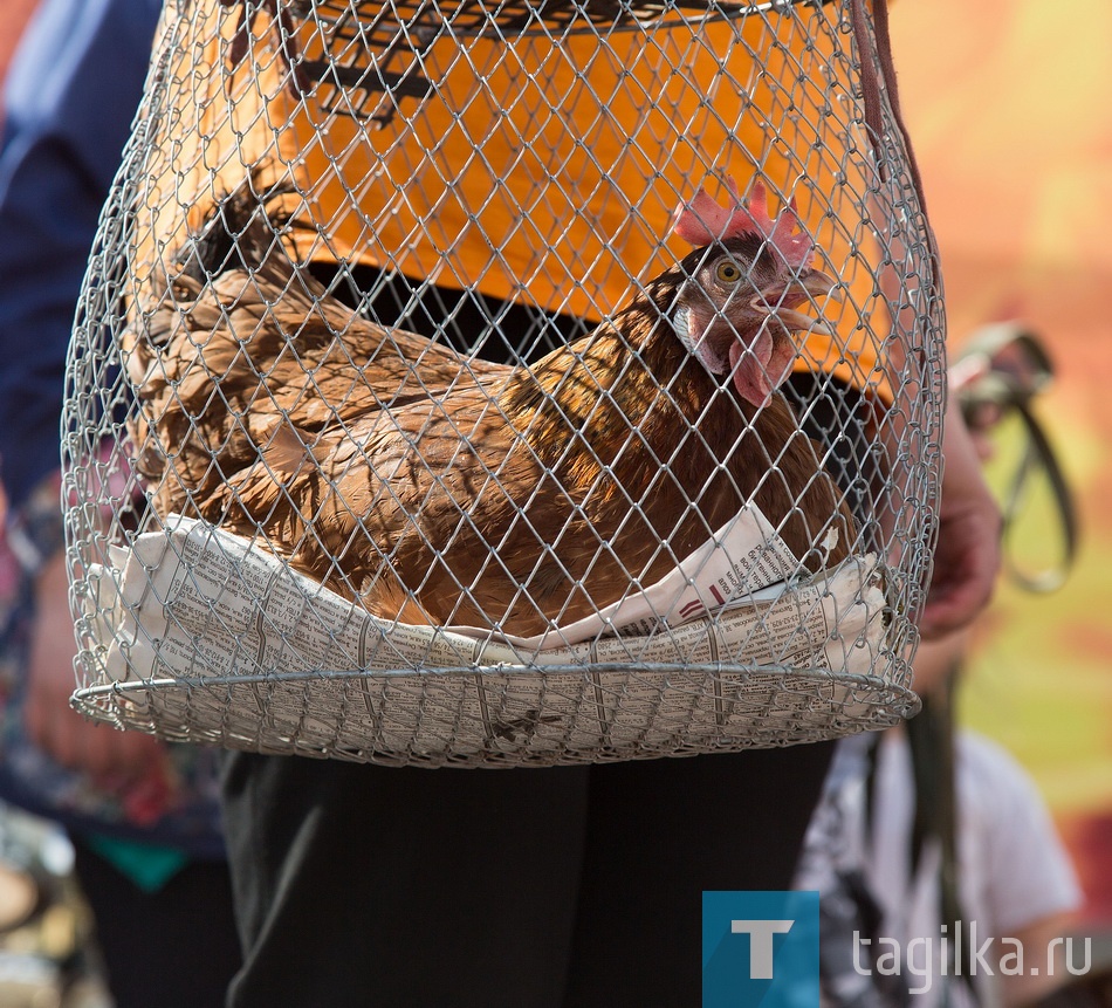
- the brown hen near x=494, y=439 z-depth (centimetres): 85
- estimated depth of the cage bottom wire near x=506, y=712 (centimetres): 81
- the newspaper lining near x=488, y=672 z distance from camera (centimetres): 78
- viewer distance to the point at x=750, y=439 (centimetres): 88
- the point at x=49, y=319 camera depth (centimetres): 127
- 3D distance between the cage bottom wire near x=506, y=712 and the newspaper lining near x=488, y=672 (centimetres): 4
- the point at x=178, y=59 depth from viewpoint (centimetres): 96
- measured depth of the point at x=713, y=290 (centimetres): 89
